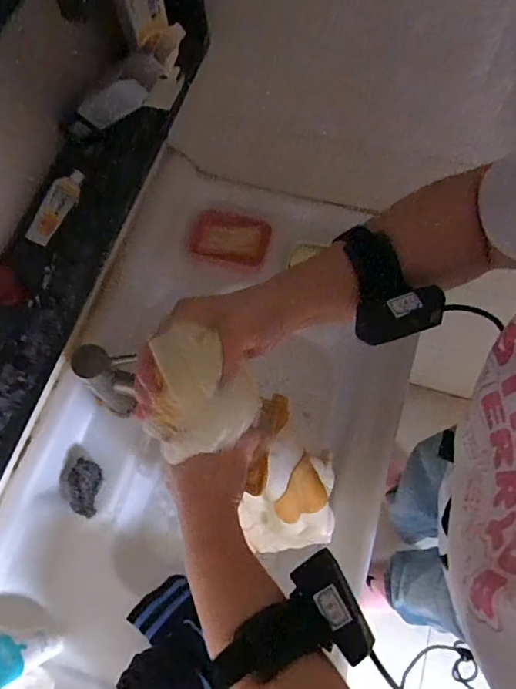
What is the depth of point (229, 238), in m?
0.812
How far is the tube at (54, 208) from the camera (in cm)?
51.3
